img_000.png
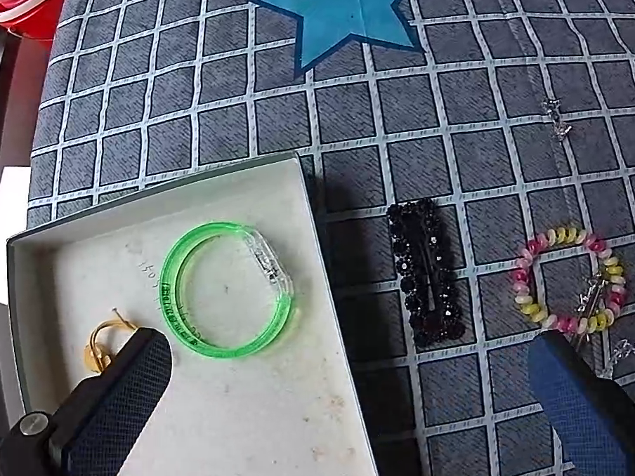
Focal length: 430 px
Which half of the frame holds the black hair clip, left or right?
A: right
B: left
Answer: A
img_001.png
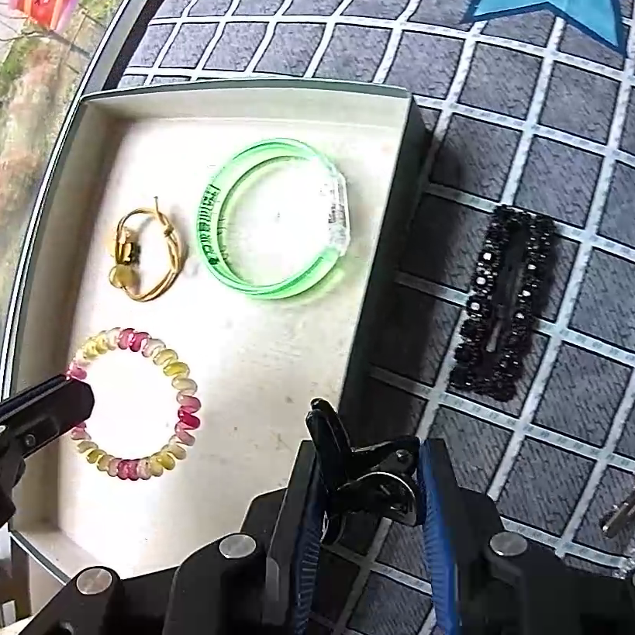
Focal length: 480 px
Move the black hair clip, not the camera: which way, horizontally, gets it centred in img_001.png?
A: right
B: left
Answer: B
